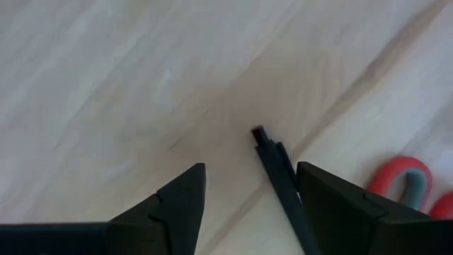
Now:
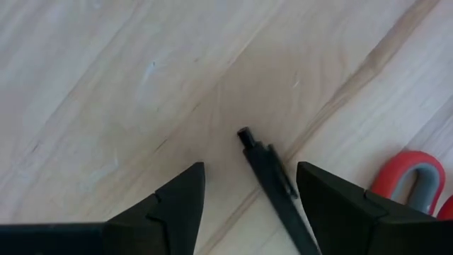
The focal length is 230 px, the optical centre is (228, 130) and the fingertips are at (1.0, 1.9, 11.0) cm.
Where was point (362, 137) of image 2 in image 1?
[360, 141]
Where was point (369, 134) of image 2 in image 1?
[367, 139]
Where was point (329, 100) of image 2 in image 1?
[331, 107]
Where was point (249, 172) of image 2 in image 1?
[259, 168]
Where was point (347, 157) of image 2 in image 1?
[346, 158]
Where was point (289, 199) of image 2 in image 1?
[295, 194]
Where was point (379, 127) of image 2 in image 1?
[375, 135]
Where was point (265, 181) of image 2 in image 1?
[273, 177]
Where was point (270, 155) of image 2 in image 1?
[280, 152]
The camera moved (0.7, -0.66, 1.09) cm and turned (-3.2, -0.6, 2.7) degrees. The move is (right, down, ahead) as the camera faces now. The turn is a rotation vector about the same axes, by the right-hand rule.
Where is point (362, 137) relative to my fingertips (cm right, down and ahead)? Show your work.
Same point in image 1: (360, 141)
Lens distortion: small
Corrected for the turn = (360, 141) rotated by (3.2, 0.6, -2.7) degrees = (363, 122)
Parallax in y = 122 − 137 = -15 px
Pixels from centre = 122 − 130 = -8 px
Depth = (focal length × move down − pixels from centre × move ahead) ÷ parallax = (230 × (-0.66) − (-8) × 1.09) ÷ (-15) = (-151.8 − (-8.72)) ÷ (-15) = -143.08 ÷ (-15) = 9.5 cm
Right of the camera = (x − centre x) × depth ÷ focal length = (362 − 228) × 9.5 ÷ 230 = 5.5 cm
Down from the camera = (y − centre y) × depth ÷ focal length = (137 − 130) × 9.5 ÷ 230 = 0.3 cm
From the fingertips = (right, down, depth) − fingertips = (5.5, 0.3, 9.5) − (1.0, 1.9, 11.0) = (4.5, -1.6, -1.5) cm
If I closed now, would that point be between the fingertips? no
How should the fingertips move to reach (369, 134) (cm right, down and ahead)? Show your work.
Same point in image 1: (367, 139)
Lens distortion: small
Corrected for the turn = (367, 139) rotated by (3.2, 0.6, -2.7) degrees = (370, 120)
Parallax in y = 120 − 134 = -14 px
Pixels from centre = 120 − 130 = -10 px
Depth = (focal length × move down − pixels from centre × move ahead) ÷ parallax = (230 × (-0.66) − (-10) × 1.09) ÷ (-14) = (-151.8 − (-10.9)) ÷ (-14) = -140.9 ÷ (-14) = 10.1 cm
Right of the camera = (x − centre x) × depth ÷ focal length = (369 − 228) × 10.1 ÷ 230 = 6.2 cm
Down from the camera = (y − centre y) × depth ÷ focal length = (134 − 130) × 10.1 ÷ 230 = 0.2 cm
From the fingertips = (right, down, depth) − fingertips = (6.2, 0.2, 10.1) − (1.0, 1.9, 11.0) = (5.2, -1.7, -0.9) cm
If I closed now, would that point be between the fingertips? no
